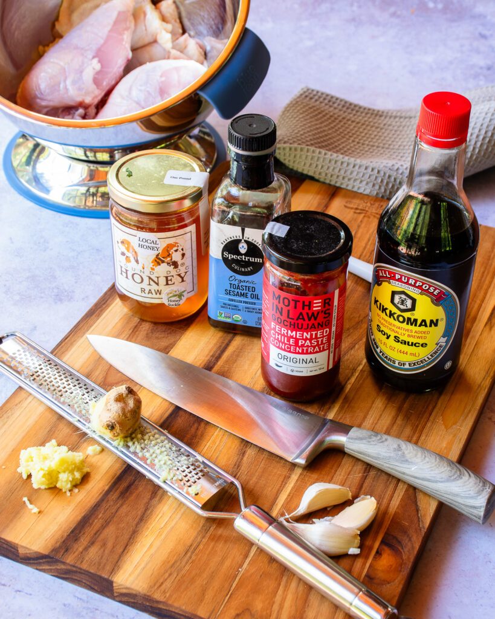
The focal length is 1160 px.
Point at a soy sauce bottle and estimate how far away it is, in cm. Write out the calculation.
Position in the image: (424, 256)
Endpoints: (407, 389), (446, 92)
Size in the image = √((446 − 407)² + (389 − 92)²) = 300 px
Actual size ≈ 20.3 cm
Depth = focal length × actual size ÷ size in the image = 1160 × 20.3 ÷ 300 = 78.5 cm
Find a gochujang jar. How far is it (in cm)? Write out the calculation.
Position in the image: (304, 303)
Endpoints: (296, 400), (309, 210)
Size in the image = √((309 − 296)² + (400 − 210)²) = 190 px
Actual size ≈ 13.0 cm
Depth = focal length × actual size ÷ size in the image = 1160 × 13.0 ÷ 190 = 79.4 cm
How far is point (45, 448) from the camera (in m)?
0.806
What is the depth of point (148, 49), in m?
1.062
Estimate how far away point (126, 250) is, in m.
0.879
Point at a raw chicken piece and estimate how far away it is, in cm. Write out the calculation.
Position in the image: (151, 86)
Endpoints: (97, 117), (198, 63)
Size in the image = √((198 − 97)² + (117 − 63)²) = 115 px
Actual size ≈ 9.9 cm
Depth = focal length × actual size ÷ size in the image = 1160 × 9.9 ÷ 115 = 99.9 cm
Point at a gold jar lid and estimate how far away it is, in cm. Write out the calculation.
Position in the image: (150, 181)
Endpoints: (107, 182), (204, 171)
Size in the image = √((204 − 107)² + (182 − 171)²) = 98 px
Actual size ≈ 7.2 cm
Depth = focal length × actual size ÷ size in the image = 1160 × 7.2 ÷ 98 = 85.2 cm
